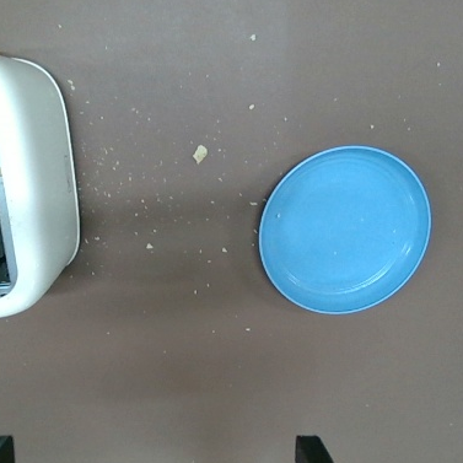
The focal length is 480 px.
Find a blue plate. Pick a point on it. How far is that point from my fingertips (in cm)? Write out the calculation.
Where the fingertips would meet: pixel (157, 445), depth ≈ 16.4 cm
Blue plate: pixel (345, 226), depth ≈ 56.0 cm
Ahead = object depth - fingertip depth = 56.0 - 16.4 = 39.6 cm
Right of the fingertips ≈ 19.7 cm
Down from the fingertips ≈ -10.9 cm
Total distance = √(ahead² + right² + down²) = √(39.6² + 19.7² + (-10.9)²) = 45.6 cm
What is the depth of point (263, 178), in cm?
54.4
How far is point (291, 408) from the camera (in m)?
0.645
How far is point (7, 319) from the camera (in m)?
0.592
